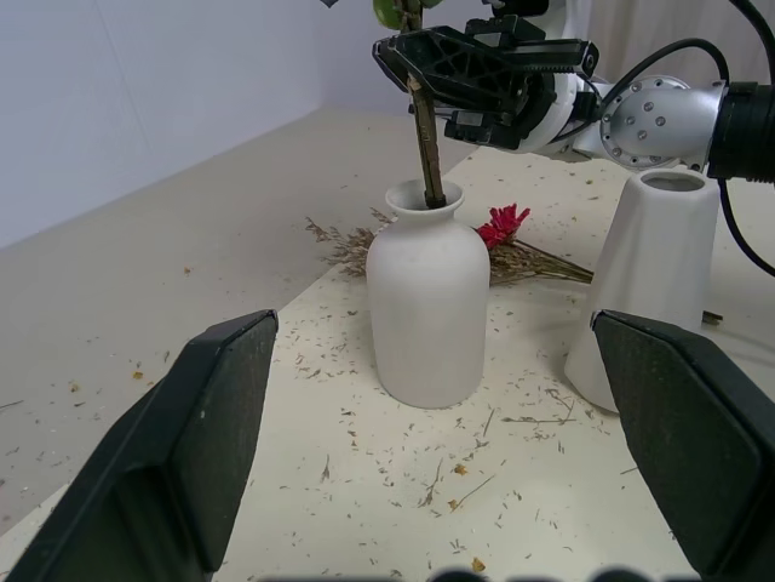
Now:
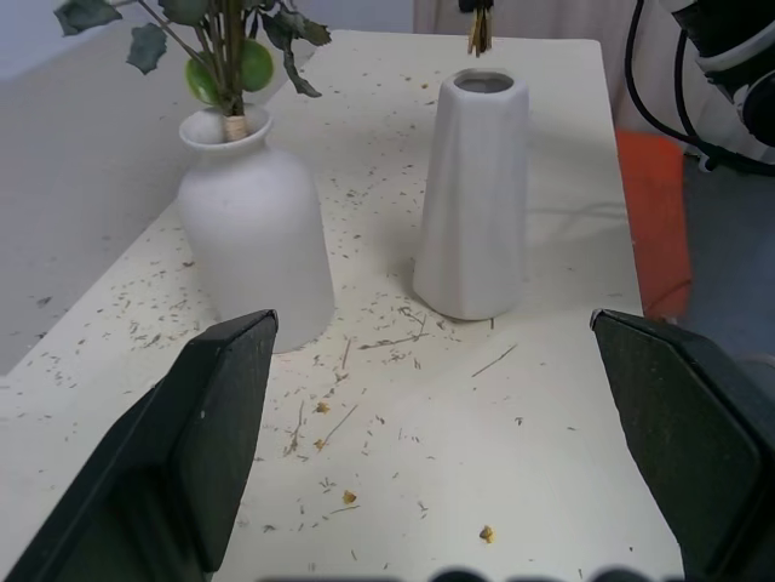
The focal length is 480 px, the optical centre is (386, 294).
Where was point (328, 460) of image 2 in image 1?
[461, 522]
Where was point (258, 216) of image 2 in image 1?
[437, 277]
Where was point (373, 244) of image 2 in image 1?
[525, 322]
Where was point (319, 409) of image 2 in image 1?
[456, 469]
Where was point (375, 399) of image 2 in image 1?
[514, 473]
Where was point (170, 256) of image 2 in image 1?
[337, 303]
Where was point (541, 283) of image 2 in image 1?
hidden
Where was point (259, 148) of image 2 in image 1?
[448, 219]
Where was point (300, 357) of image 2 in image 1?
[443, 416]
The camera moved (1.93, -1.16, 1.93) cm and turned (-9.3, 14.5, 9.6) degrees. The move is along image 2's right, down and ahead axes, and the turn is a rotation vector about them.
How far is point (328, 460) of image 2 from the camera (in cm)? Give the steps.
In image 1: (461, 522)
Lens distortion: small
Corrected for the turn = (461, 522) rotated by (9.3, -14.5, -9.6) degrees = (366, 426)
Disparity in x = 366 - 328 = 38 px
Pixels from centre = 366 - 386 = -20 px
Depth = (focal length * move right - pixels from centre * move ahead) / disparity = (480 * 1.93 - (-20) * 1.93) / 38 = (926.4 - (-38.6)) / 38 = 965 / 38 = 25.4 cm
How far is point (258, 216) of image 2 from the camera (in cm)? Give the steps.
In image 1: (437, 277)
Lens distortion: small
Corrected for the turn = (437, 277) rotated by (9.3, -14.5, -9.6) degrees = (305, 199)
Disparity in x = 305 - 258 = 47 px
Pixels from centre = 305 - 386 = -81 px
Depth = (focal length * move right - pixels from centre * move ahead) / disparity = (480 * 1.93 - (-81) * 1.93) / 47 = (926.4 - (-156.33)) / 47 = 1082.73 / 47 = 23.0 cm
